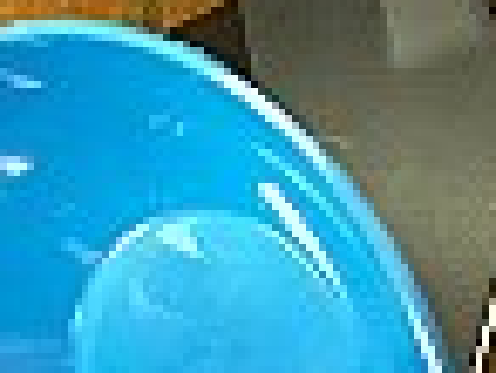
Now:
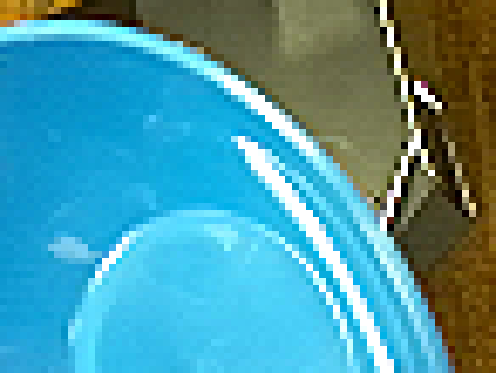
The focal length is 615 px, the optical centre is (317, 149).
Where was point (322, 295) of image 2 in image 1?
moved
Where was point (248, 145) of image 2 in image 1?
moved
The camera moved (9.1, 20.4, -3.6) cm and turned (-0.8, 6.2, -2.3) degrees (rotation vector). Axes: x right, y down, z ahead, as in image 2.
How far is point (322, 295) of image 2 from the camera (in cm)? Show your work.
Same point in image 1: it moved, so can't triangulate
Depth ≈ 16.7 cm
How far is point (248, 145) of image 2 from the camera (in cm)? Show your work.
Same point in image 1: it moved, so can't triangulate
Depth ≈ 16.6 cm
